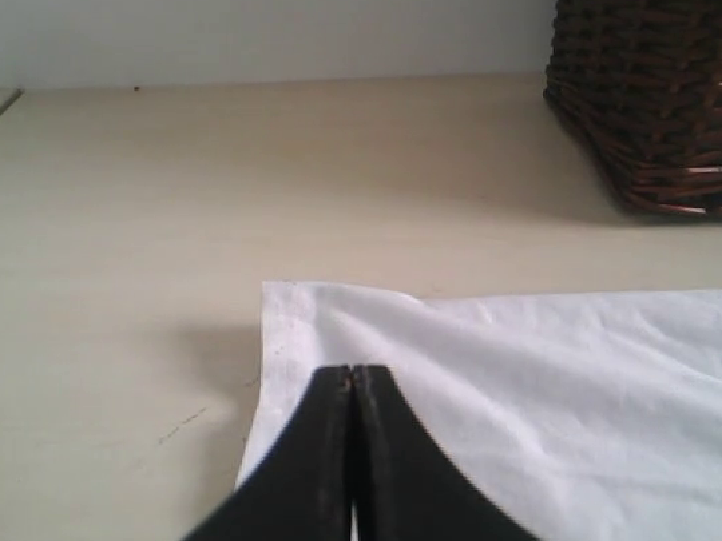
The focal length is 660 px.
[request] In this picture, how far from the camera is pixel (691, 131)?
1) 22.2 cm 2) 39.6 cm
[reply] 2
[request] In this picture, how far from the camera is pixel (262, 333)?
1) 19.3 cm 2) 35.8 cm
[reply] 2
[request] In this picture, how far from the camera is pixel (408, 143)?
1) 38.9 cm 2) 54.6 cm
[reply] 2
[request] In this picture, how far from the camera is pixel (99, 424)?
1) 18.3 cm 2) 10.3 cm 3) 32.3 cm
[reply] 3
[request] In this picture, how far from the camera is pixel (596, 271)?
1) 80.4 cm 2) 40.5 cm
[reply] 2
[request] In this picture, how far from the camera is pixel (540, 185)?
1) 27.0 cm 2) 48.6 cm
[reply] 2
